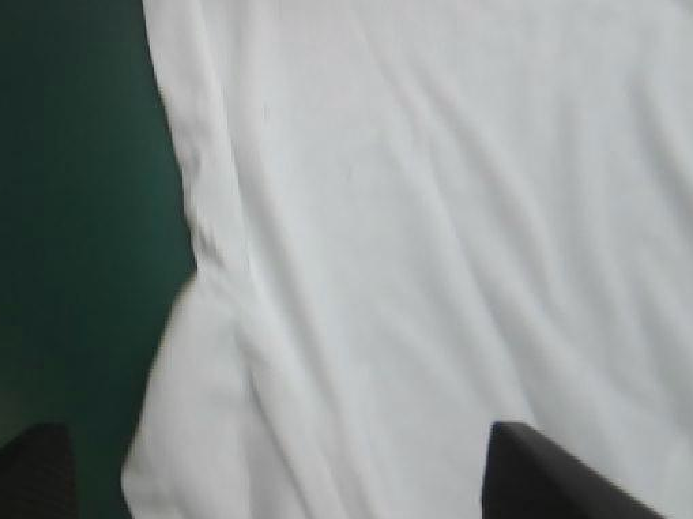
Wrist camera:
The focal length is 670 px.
Seen from the wrist camera, the white T-shirt at (454, 196) is offset from the fingertips by 9 centimeters right.
